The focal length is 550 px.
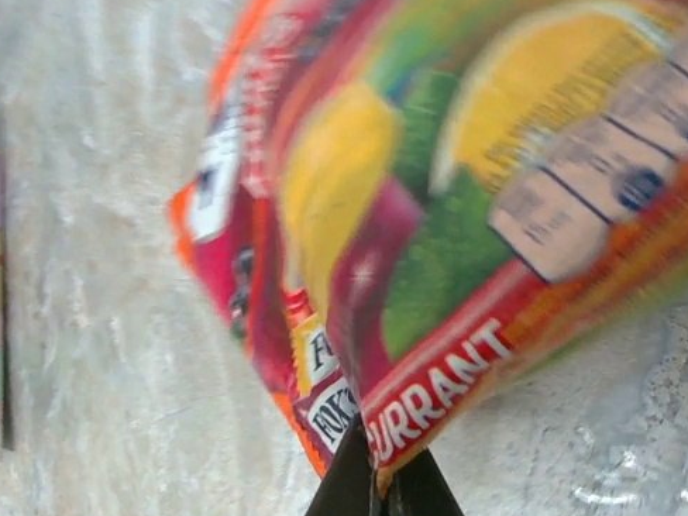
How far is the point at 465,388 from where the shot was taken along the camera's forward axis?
0.078 m

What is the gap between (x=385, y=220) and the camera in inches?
3.35

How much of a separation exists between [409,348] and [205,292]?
0.138 m

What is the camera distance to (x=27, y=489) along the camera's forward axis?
0.319 m

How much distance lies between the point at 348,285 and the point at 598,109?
4.5 centimetres

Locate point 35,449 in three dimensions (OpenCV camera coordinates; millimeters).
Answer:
(-168, 104, 310)

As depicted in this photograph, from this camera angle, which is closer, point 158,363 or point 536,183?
point 536,183

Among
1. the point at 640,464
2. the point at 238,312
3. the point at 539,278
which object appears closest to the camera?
the point at 539,278

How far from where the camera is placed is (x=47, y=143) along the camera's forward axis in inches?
11.30

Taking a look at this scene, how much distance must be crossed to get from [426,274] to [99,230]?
0.705 feet

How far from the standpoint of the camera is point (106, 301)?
25.3 cm

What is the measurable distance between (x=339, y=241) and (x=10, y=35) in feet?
1.040

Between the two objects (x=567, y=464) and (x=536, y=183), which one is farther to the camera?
(x=567, y=464)

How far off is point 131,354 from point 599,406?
0.627 ft

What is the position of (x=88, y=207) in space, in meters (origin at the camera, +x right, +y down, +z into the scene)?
(-0.119, -0.023, 0.261)

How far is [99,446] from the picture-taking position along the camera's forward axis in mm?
263

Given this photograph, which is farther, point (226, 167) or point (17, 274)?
point (17, 274)

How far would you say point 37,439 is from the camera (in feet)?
1.011

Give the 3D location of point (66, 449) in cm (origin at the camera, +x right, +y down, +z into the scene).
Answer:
(-13.9, 9.6, 28.5)

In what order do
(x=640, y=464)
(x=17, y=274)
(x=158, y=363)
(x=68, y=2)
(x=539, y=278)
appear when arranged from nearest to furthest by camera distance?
(x=539, y=278), (x=640, y=464), (x=158, y=363), (x=68, y=2), (x=17, y=274)

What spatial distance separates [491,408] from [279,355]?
5.3 centimetres

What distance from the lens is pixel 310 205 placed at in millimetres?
100

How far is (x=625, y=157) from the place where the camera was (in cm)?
6.9
